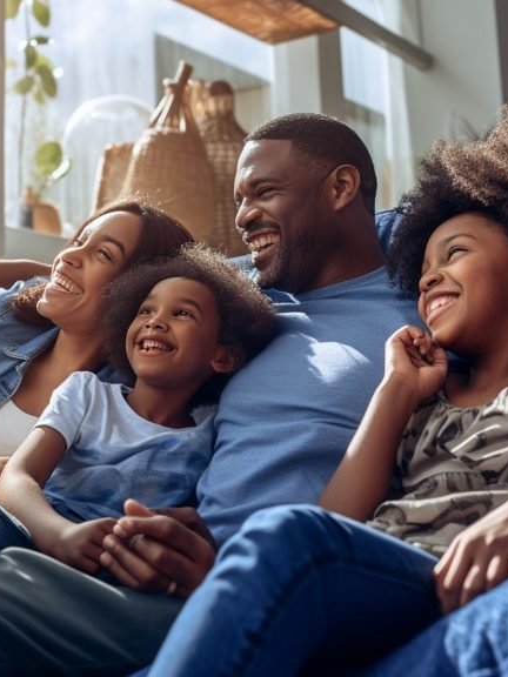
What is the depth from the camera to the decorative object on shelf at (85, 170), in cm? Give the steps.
Edges: (143, 101), (65, 228)
True size parallel to the image plane ≈ 44.5 cm
Size in pixels = sqrt((143 - 65)^2 + (228 - 101)^2) = 149 px
Focal length ≈ 1140 px
Distance = focal length * true size / size in pixels = 1140 * 44.5 / 149 = 340.5 cm
